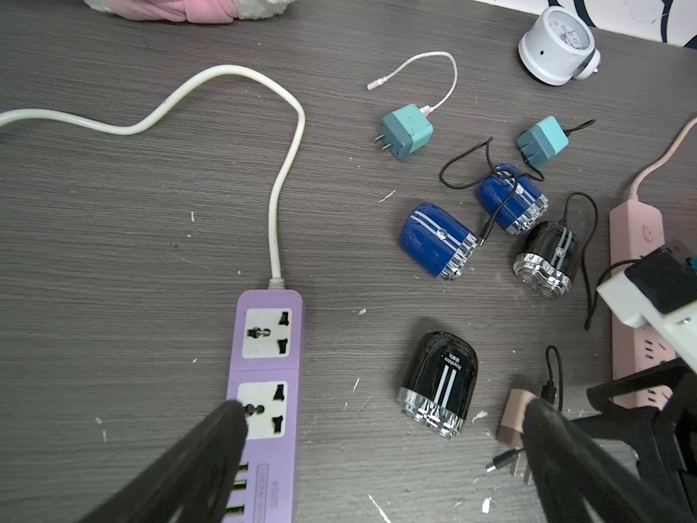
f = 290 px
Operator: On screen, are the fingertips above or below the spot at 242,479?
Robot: Above
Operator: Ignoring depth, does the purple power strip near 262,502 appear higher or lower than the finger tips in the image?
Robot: Lower
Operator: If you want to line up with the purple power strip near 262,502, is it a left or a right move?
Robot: Left
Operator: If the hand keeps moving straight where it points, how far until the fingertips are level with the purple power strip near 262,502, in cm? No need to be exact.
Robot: Approx. 4 cm
